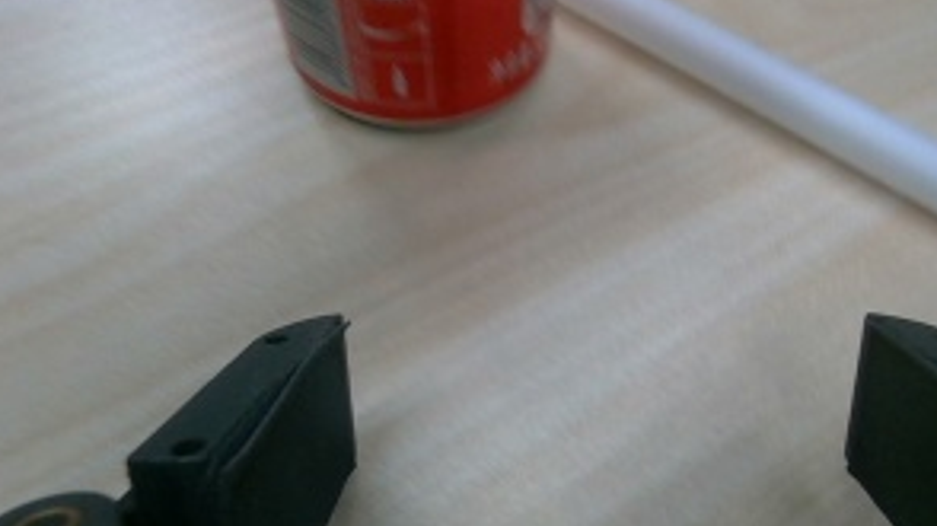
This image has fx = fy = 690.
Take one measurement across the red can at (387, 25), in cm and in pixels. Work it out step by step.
Actual span ≈ 5.0 cm
Opposite edges: (285, 25), (549, 25)
Span in pixels = 549 - 285 = 264 px
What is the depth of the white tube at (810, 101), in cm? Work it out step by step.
Actual span ≈ 1.2 cm
Opposite edges: (794, 132), (820, 85)
Span in pixels = √((820 - 794)² + (132 - 85)²) = 54 px
Depth = focal length · actual span / span in pixels = 690 · 1.2 / 54 = 15.3 cm
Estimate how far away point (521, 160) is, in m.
0.143
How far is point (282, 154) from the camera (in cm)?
13.9
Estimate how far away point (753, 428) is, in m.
0.116
